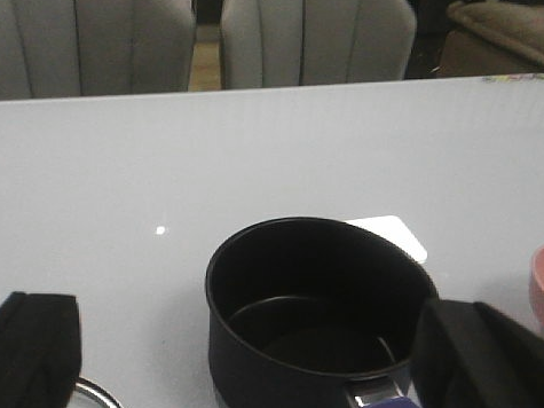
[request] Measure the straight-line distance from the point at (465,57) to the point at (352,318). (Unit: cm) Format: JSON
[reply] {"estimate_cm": 158.5}
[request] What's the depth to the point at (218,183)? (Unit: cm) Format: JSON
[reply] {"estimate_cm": 69.5}
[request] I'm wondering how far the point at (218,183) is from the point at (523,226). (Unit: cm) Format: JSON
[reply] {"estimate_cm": 36.8}
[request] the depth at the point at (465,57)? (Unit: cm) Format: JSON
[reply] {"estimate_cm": 188.6}
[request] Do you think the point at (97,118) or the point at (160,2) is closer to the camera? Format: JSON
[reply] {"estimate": "point at (97,118)"}
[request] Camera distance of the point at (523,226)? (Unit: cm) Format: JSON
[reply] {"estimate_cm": 69.0}
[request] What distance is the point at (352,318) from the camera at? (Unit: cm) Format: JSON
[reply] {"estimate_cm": 51.9}
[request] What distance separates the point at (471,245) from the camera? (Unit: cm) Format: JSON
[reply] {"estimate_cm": 64.2}
